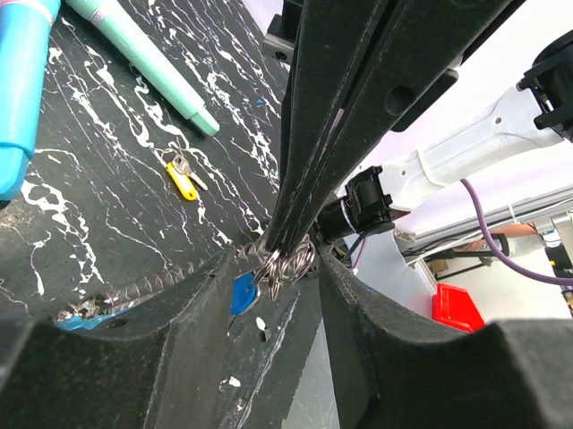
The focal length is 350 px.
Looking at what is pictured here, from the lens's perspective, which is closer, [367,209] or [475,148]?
[475,148]

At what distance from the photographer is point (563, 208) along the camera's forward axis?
2.220ft

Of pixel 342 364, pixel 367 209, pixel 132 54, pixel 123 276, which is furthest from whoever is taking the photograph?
pixel 367 209

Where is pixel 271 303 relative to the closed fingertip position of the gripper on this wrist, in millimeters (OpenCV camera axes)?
(-8, 90, 293)

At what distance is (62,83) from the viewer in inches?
12.93

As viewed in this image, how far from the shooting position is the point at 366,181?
19.57 inches

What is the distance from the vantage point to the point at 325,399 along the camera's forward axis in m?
0.449

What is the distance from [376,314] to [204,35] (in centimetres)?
56.8

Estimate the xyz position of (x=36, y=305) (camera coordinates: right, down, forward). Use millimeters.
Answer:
(-176, 64, 251)

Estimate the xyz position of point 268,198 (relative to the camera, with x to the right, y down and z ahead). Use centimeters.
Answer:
(-1.7, -2.7, 51.1)

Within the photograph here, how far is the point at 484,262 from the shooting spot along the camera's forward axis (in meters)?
2.592

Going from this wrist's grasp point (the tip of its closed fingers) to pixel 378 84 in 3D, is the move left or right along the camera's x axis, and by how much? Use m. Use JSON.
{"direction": "right", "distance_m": 0.032}

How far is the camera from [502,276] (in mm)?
2645

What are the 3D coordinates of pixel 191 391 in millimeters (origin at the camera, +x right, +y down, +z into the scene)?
(-21, 40, 81)

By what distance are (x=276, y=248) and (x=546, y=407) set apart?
12.0cm

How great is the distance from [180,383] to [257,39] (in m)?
0.706

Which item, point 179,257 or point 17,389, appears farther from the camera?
point 179,257

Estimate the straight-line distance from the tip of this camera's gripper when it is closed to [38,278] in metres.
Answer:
0.210

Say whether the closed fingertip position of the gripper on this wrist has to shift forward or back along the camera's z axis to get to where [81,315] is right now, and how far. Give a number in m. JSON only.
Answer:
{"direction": "forward", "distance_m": 0.121}

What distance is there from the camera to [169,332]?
6.7 cm

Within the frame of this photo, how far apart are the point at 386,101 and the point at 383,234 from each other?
0.717m

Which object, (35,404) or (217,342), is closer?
(35,404)

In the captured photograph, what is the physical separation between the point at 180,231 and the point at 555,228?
2.460 ft

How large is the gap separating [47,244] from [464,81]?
2.314ft

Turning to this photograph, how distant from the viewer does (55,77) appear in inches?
12.83

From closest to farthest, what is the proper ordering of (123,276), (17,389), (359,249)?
(17,389), (123,276), (359,249)

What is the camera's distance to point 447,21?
0.089m
